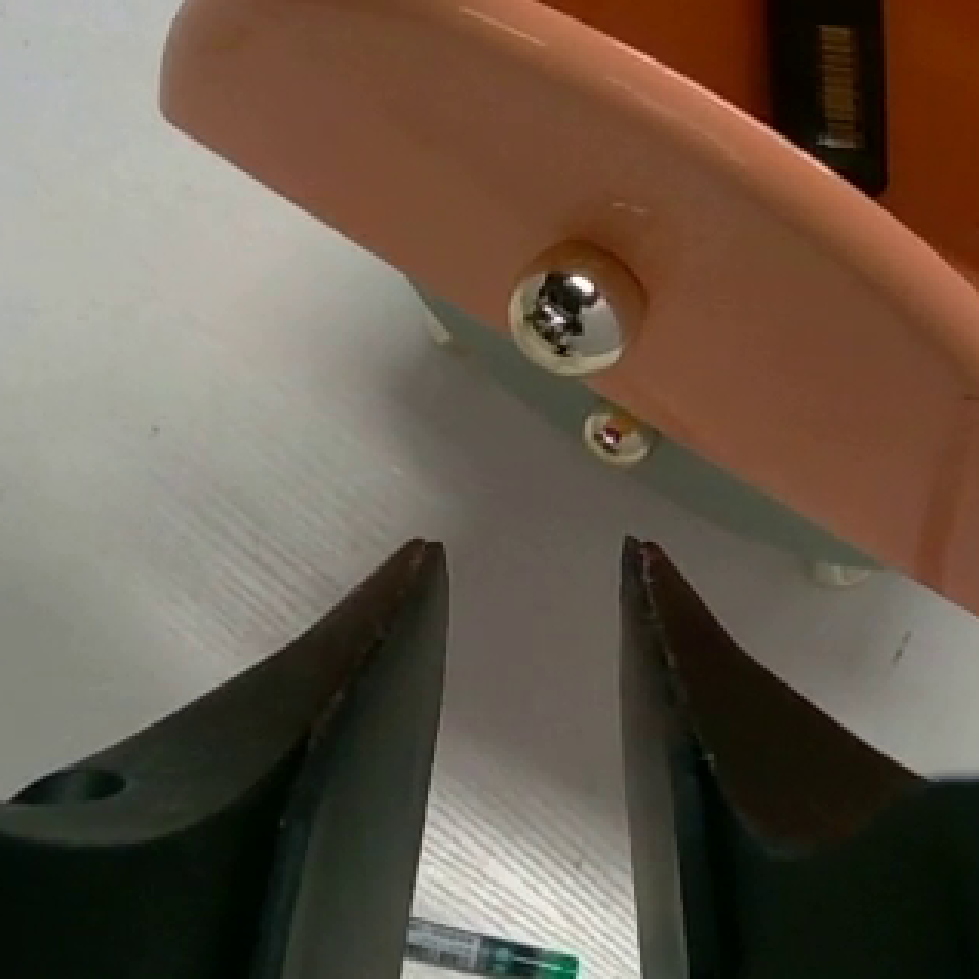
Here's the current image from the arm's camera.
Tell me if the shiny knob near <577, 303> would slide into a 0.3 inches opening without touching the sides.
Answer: No.
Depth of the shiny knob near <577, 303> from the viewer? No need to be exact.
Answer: 20 centimetres.
